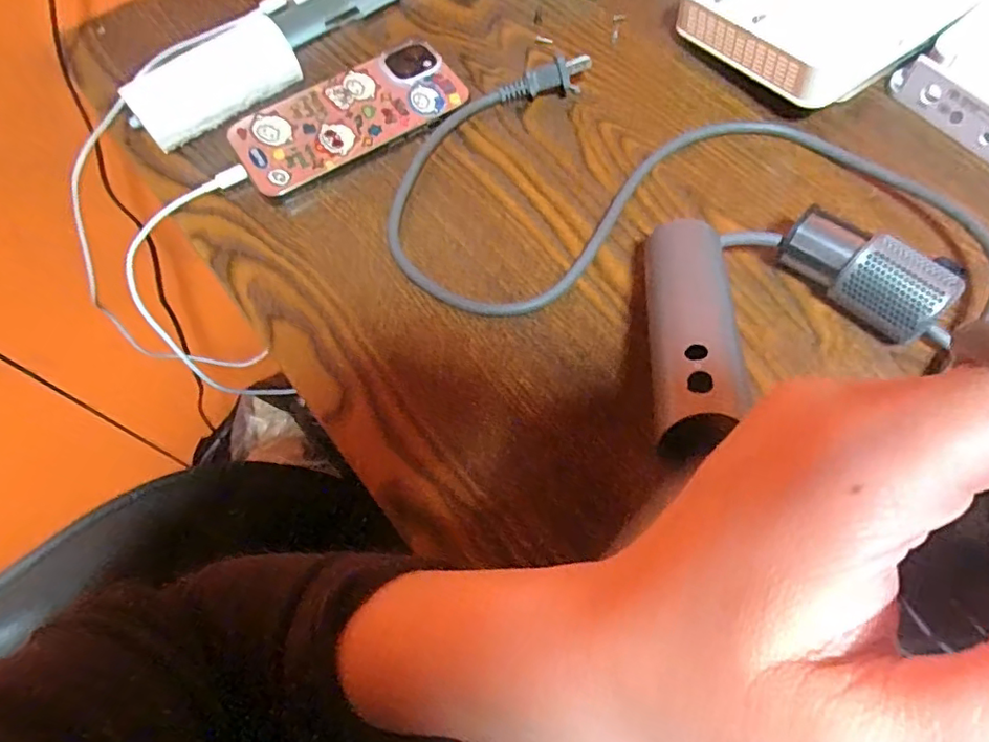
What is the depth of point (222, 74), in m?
0.36
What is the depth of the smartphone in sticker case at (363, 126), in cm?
37.9
